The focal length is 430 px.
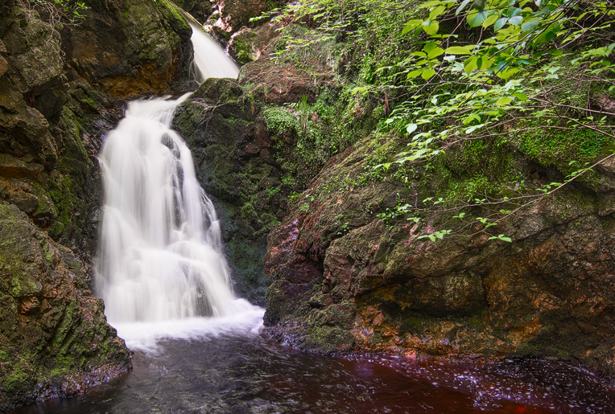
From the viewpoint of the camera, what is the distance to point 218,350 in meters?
5.64

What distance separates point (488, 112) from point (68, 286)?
16.2ft

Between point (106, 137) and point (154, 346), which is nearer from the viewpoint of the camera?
point (154, 346)

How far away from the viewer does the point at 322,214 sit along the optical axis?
264 inches

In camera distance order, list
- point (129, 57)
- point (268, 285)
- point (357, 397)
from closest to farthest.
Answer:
point (357, 397), point (268, 285), point (129, 57)

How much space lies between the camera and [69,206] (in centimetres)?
685

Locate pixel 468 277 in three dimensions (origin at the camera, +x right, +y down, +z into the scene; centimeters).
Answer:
(193, 85, 529)

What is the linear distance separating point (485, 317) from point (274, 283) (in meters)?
3.08

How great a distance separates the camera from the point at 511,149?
17.4ft

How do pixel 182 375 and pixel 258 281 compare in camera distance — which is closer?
pixel 182 375

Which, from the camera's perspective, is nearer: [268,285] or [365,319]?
[365,319]

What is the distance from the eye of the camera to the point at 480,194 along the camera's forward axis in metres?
5.29

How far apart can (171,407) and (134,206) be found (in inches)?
193

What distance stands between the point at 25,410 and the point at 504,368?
5.03 metres

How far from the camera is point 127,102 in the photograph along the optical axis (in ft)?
34.3

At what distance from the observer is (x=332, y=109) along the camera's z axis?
8.16 metres

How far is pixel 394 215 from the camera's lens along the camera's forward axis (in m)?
5.58

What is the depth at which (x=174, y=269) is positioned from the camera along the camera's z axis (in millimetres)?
7473

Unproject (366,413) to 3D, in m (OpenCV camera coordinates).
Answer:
(0.54, 1.94, 4.09)

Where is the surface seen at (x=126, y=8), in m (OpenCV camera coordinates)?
(-4.58, -5.03, 10.38)

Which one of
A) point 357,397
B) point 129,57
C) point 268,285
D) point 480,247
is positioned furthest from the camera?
point 129,57

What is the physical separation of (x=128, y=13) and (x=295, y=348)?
9370 millimetres

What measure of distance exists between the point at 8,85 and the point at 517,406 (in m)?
7.12
